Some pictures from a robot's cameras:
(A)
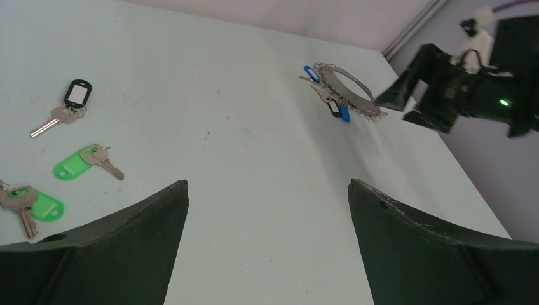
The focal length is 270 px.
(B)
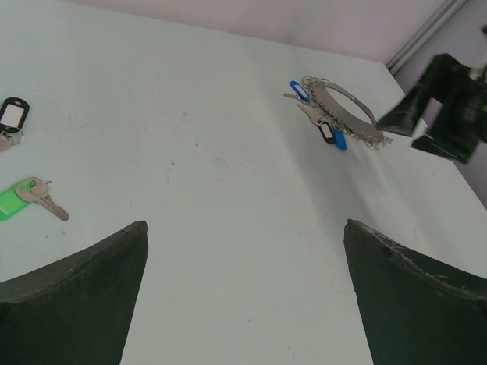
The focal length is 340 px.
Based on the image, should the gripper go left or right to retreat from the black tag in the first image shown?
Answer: Right
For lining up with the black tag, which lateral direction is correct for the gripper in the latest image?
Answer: Left
